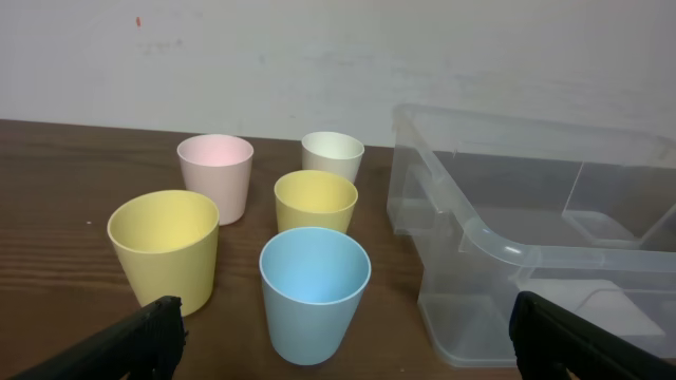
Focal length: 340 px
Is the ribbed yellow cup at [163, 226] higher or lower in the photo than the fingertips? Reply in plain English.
The ribbed yellow cup at [163, 226] is higher in the photo.

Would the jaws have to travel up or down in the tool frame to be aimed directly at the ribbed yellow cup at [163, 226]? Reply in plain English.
Shift down.

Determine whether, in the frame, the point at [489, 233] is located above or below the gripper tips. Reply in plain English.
In the frame, the point at [489, 233] is above the gripper tips.

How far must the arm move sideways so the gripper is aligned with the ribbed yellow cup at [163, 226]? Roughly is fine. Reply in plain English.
Maybe 15 centimeters to the left.

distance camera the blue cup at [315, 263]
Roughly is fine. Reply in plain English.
Somewhere near 28 centimeters.

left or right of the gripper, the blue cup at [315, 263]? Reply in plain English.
Confirmed: left.

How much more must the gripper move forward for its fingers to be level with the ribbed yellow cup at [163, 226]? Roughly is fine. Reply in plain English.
18 centimeters forward.

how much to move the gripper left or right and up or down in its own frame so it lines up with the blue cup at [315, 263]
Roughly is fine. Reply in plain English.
It's 2 centimeters to the left and 10 centimeters down.

